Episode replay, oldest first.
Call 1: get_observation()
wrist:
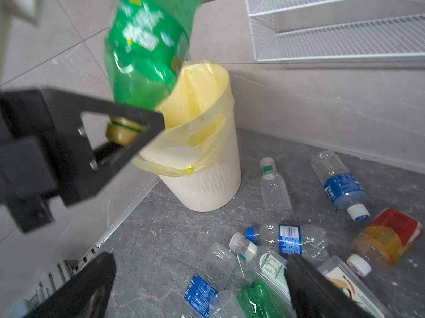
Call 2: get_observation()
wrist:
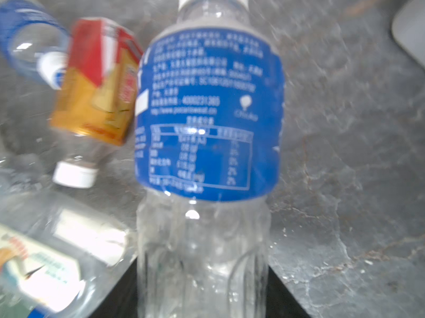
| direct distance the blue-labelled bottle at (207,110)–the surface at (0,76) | 38cm |
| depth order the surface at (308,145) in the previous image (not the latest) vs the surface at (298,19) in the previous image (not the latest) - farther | The surface at (308,145) in the previous image (not the latest) |
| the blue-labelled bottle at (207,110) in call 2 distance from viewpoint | 5cm |
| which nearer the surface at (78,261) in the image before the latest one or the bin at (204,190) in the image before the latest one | The bin at (204,190) in the image before the latest one |
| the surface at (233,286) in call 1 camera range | 39cm |
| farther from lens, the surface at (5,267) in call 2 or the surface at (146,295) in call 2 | The surface at (5,267) in call 2 |
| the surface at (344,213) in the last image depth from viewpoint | 14cm |
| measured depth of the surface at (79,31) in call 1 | 42cm |
